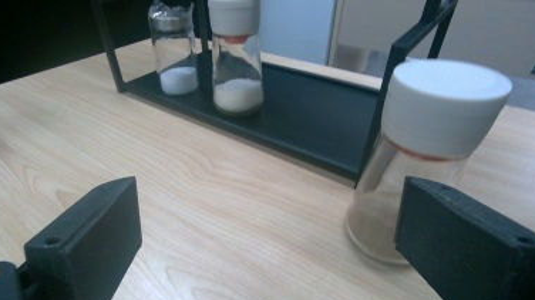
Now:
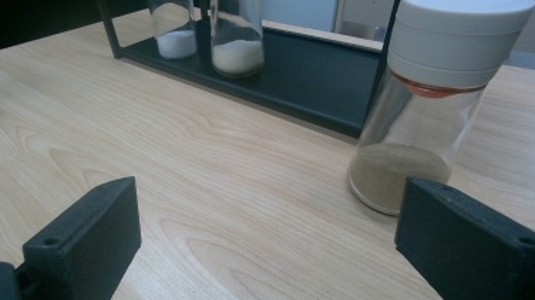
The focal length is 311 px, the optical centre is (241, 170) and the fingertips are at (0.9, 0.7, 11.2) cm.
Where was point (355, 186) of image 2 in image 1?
[352, 234]
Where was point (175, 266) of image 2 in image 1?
out of view
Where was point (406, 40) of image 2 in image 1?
[397, 112]
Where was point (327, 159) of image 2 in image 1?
[326, 204]
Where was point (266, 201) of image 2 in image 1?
[268, 248]
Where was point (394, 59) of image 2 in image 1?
[387, 125]
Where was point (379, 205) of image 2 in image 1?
[375, 254]
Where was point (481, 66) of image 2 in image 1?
[465, 140]
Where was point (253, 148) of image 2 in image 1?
[255, 191]
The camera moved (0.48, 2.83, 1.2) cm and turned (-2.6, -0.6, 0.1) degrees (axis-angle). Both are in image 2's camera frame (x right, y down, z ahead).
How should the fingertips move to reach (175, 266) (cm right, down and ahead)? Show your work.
Match in image 1: out of view, so can't triangulate
Depth by eye ≈ 20.6 cm
Right of the camera = (x - centre x) * depth / focal length = (175 - 241) * 20.6 / 311 = -4.4 cm
Down from the camera = (y - centre y) * depth / focal length = (266 - 170) * 20.6 / 311 = 6.4 cm
From the fingertips = (right, down, depth) - fingertips = (-4.4, 6.4, 20.6) - (0.9, 0.7, 11.2) = (-5.3, 5.7, 9.4) cm
If I closed now, would that point be between the fingertips? no
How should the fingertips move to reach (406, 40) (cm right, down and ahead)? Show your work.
Match in image 1: (397, 112)
Lens distortion: small
Corrected for the turn = (397, 112) rotated by (2.6, 0.6, -0.1) degrees = (403, 97)
Shift in y = 97 - 40 = 57 px
Pixels from centre = 97 - 170 = -73 px
Depth = (focal length * move down - pixels from centre * move ahead) / shift = (311 * 2.83 - (-73) * 1.2) / 57 = (880.13 - (-87.6)) / 57 = 967.73 / 57 = 17.0 cm
Right of the camera = (x - centre x) * depth / focal length = (406 - 241) * 17.0 / 311 = 9.0 cm
Down from the camera = (y - centre y) * depth / focal length = (40 - 170) * 17.0 / 311 = -7.1 cm
From the fingertips = (right, down, depth) - fingertips = (9.0, -7.1, 17.0) - (0.9, 0.7, 11.2) = (8.1, -7.8, 5.8) cm
If I closed now, would that point be between the fingertips? no
